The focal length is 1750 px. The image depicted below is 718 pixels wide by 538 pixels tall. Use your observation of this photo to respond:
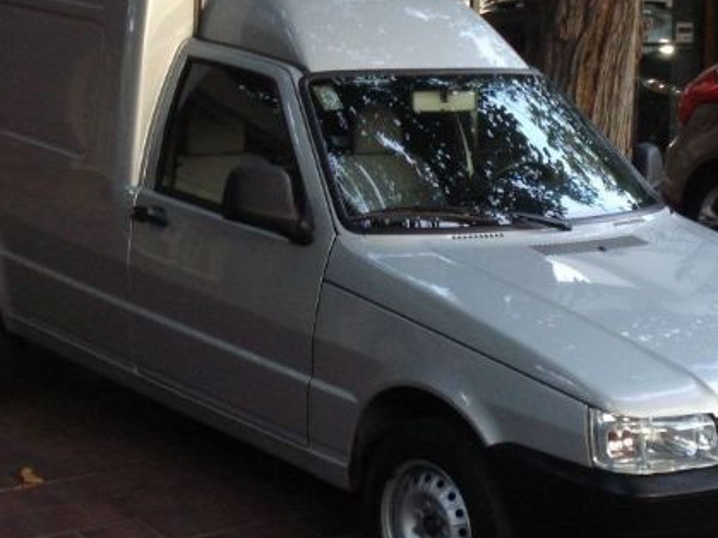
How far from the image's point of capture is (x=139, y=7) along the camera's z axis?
22.9 ft

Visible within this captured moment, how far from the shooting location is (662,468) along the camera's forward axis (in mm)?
5183

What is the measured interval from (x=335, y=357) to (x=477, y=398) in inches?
28.6

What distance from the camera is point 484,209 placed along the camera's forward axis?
6363 millimetres

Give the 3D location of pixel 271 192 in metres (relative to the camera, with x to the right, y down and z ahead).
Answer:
(-0.30, -0.26, 6.06)

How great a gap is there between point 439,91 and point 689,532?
2.24 meters

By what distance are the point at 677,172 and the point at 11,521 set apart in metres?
6.25

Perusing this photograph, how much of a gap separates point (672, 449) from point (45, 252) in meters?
3.28

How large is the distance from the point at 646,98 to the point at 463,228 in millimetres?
9551

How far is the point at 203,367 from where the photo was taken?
6.62 metres

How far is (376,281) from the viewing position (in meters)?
5.86

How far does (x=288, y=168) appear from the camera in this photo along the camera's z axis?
6.37m

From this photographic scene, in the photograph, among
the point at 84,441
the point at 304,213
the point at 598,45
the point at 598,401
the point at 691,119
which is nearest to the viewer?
the point at 598,401

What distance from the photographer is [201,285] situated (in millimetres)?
6584

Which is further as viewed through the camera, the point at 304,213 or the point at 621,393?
the point at 304,213

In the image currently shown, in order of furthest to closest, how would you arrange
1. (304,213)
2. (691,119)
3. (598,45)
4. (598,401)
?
(691,119)
(598,45)
(304,213)
(598,401)

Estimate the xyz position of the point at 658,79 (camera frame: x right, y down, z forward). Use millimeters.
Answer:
(2676, -1690, 15525)

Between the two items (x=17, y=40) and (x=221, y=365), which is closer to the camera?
(x=221, y=365)

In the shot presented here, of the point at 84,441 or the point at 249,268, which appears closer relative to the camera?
the point at 249,268

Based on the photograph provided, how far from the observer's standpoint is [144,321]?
6.90m

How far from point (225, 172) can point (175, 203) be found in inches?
9.5

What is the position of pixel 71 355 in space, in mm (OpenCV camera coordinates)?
(-1227, 369, 7500)

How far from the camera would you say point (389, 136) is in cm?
650
